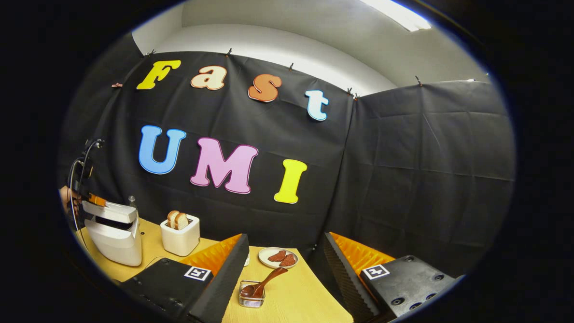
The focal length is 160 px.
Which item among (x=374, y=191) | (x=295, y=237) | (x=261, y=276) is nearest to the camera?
(x=261, y=276)

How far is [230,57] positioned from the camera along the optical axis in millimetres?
849

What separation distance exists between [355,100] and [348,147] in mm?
542

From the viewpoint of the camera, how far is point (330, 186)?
3.420 ft

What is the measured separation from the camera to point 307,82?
107.3cm

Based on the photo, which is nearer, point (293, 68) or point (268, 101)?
point (268, 101)

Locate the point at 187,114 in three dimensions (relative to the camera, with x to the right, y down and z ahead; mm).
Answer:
(-594, -325, 752)

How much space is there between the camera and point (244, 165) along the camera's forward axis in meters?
0.857

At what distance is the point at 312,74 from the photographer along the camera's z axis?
1.199 metres

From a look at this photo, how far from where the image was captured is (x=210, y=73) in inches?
31.27

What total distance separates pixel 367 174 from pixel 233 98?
3.292 feet

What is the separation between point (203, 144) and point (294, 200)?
668 mm

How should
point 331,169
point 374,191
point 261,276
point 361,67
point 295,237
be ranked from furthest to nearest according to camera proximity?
point 361,67 → point 331,169 → point 295,237 → point 374,191 → point 261,276

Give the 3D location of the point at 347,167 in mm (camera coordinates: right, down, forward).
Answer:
(443, 49, 1068)

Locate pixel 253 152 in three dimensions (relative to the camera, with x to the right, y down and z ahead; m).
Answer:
(-0.192, -0.061, 0.879)

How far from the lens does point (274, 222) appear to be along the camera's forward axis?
887 millimetres

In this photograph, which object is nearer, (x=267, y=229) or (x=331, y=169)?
(x=267, y=229)

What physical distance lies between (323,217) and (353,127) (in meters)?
0.830

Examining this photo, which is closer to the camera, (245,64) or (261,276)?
(261,276)

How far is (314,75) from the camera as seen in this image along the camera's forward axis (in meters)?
1.204

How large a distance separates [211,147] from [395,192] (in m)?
1.081

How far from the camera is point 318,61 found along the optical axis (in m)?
1.287

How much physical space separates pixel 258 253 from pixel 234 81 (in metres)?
1.156
